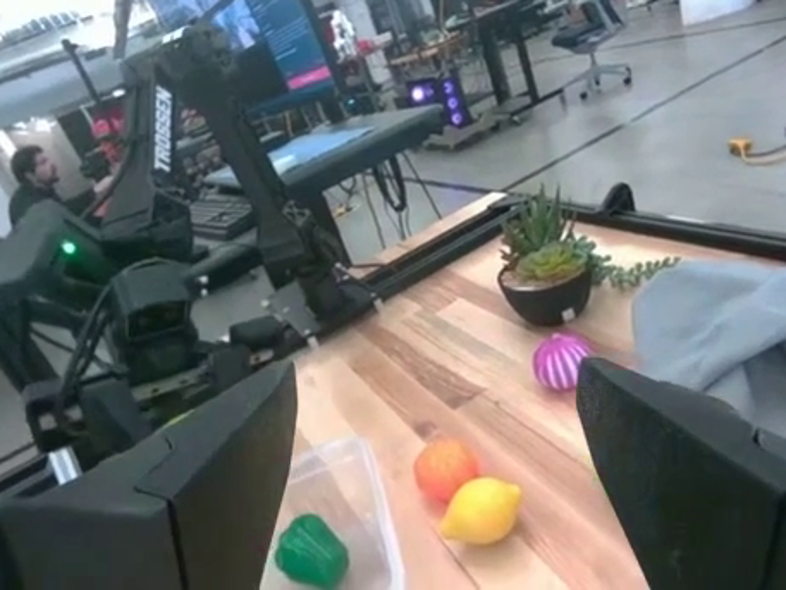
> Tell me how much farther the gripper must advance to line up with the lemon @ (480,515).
21.2cm
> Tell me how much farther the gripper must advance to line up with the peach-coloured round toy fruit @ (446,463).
26.9cm
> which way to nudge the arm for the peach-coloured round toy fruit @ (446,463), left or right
right
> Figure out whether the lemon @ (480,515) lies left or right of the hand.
right
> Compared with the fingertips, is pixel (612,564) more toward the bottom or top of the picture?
bottom
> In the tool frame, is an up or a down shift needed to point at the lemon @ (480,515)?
down
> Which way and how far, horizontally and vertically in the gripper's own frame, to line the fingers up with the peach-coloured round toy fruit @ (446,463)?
right by 3.7cm, down by 23.3cm
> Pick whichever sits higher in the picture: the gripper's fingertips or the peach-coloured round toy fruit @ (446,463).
the gripper's fingertips
